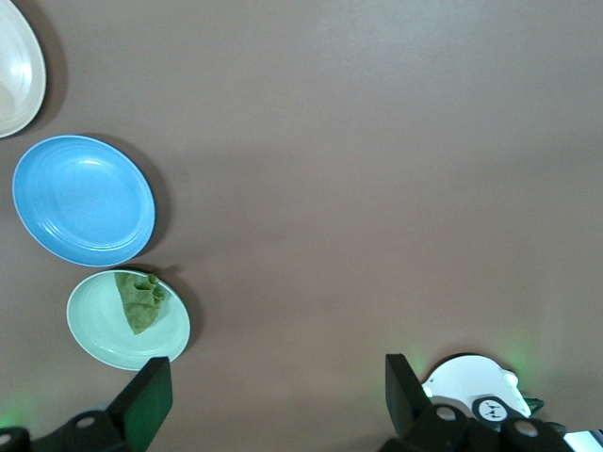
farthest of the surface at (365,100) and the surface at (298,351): the surface at (298,351)
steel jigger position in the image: not found
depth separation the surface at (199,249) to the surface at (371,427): 14.9 centimetres
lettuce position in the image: (141,299)
